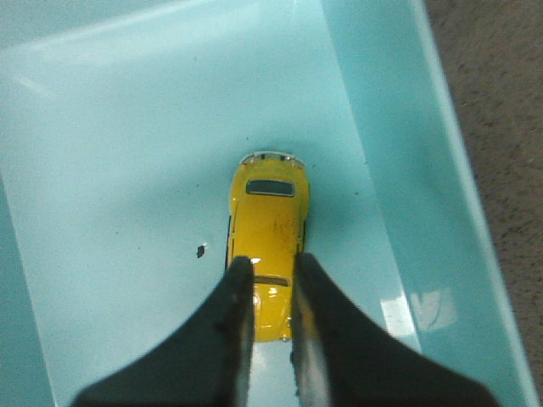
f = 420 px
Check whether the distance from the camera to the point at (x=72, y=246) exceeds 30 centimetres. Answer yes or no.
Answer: No
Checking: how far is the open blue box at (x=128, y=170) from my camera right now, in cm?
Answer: Roughly 26.3 centimetres
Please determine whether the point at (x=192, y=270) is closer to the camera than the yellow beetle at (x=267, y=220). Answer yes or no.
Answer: No
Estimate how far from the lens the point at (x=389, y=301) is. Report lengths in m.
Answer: Roughly 0.259 metres
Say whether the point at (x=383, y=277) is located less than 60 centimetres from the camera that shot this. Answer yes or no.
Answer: Yes
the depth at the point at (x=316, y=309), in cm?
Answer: Roughly 8.2 centimetres
